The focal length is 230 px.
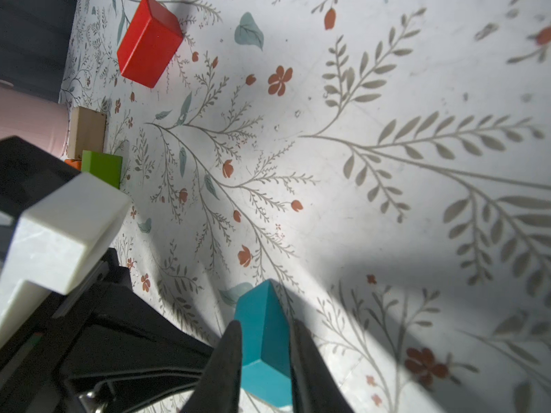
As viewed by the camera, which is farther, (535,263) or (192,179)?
(192,179)

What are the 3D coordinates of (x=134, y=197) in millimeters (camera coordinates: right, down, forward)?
(-145, -9, 234)

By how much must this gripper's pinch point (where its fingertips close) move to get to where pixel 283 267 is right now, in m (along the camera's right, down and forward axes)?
(0.007, -0.018, 0.033)

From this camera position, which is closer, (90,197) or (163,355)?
(90,197)

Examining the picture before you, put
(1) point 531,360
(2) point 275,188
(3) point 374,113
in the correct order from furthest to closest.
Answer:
(2) point 275,188 > (3) point 374,113 > (1) point 531,360

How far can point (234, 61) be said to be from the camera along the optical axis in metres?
0.157

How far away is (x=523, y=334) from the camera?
3.03 inches

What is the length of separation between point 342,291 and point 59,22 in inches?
25.10

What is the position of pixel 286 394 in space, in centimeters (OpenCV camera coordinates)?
(0.5, 8.8, 11.7)

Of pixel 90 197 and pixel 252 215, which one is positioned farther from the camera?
pixel 252 215

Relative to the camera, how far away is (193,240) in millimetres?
176

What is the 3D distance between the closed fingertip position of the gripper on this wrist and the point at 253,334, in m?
0.022

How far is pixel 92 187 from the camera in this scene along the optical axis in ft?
0.290

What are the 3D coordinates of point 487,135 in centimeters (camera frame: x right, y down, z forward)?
(7.4, -2.3, 8.3)

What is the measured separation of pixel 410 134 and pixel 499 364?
0.080 meters

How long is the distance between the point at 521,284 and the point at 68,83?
23.48 inches

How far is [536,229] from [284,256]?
0.313 feet

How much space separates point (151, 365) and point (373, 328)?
0.110m

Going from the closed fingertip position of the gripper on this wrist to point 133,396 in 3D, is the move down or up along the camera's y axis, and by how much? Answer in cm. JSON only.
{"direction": "down", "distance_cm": 5.3}

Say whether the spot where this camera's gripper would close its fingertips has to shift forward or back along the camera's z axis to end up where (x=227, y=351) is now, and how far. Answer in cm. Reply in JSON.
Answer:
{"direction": "back", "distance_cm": 2.1}

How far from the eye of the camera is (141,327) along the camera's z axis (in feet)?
0.404

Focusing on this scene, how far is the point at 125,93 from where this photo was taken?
0.847 feet

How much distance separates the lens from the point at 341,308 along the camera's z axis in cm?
11.0

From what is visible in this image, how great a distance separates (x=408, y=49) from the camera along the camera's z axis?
97mm

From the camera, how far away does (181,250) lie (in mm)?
184

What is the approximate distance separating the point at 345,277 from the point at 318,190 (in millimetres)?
41

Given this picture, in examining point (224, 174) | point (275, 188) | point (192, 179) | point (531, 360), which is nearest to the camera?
point (531, 360)
